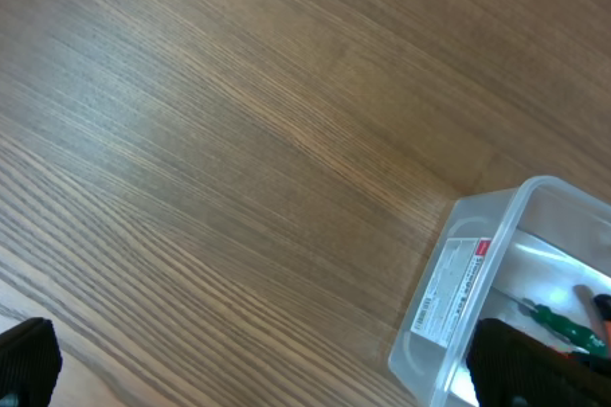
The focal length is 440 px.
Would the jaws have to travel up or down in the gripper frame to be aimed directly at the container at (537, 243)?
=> Down
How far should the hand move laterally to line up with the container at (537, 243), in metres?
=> Right: 0.240 metres
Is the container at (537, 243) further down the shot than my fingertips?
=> No
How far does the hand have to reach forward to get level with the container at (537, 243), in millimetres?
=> 253 millimetres
